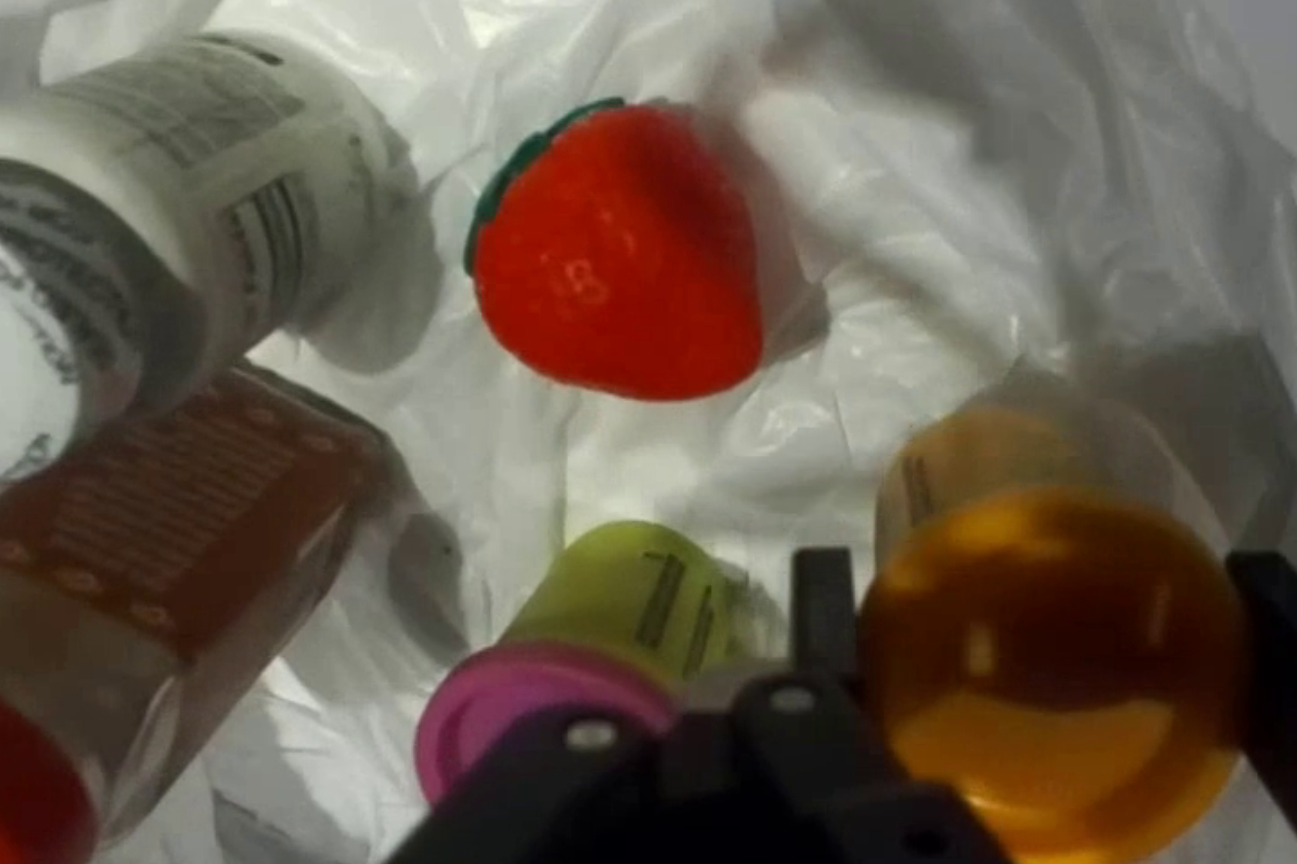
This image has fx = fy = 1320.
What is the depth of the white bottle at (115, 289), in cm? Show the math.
Physical size ≈ 4.4 cm
Edges: (24, 96), (170, 404)
Apparent size = sqrt((170 - 24)^2 + (404 - 96)^2) = 341 px
Depth = focal length * physical size / apparent size = 1320 * 4.4 / 341 = 17.0 cm
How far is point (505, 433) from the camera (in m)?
0.254
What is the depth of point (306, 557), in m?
0.237
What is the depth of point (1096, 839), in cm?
15.6
